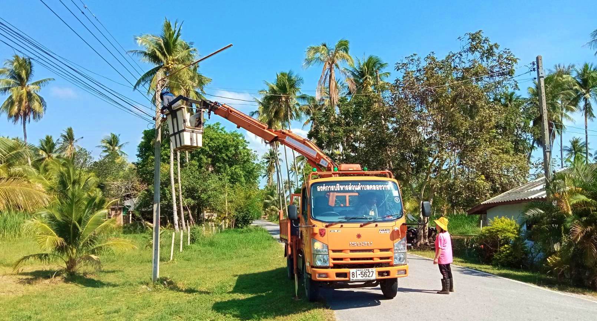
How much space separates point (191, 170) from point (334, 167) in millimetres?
28729

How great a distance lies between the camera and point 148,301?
970 cm

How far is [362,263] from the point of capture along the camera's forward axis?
7652 millimetres

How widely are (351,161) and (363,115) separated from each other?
112 inches

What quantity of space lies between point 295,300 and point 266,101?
96.7 feet

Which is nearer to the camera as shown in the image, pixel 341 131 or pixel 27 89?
pixel 341 131

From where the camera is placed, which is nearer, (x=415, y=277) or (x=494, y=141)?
(x=415, y=277)

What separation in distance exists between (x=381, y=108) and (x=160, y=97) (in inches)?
441

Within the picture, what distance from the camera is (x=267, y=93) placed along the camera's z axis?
37312 mm

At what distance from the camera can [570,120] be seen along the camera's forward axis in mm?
40969

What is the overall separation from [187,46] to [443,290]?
2531cm

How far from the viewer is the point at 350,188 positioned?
8391 mm

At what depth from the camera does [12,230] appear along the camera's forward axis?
1969 cm

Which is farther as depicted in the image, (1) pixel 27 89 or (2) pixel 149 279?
(1) pixel 27 89

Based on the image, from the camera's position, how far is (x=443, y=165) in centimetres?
1947

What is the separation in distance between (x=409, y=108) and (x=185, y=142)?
12318 millimetres

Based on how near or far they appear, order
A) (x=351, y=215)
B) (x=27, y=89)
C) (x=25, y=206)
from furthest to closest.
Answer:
(x=27, y=89) > (x=25, y=206) > (x=351, y=215)

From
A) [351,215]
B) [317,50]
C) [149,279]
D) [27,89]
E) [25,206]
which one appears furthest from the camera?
[27,89]

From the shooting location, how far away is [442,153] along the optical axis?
18594mm

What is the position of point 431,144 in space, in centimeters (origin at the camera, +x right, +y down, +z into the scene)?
(601, -70, 1930)

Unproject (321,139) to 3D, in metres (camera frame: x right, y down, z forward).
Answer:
(1.39, -1.24, 25.67)

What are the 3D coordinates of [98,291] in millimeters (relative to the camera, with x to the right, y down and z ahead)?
(-5270, 3438, 11281)

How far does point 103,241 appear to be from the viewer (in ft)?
45.1
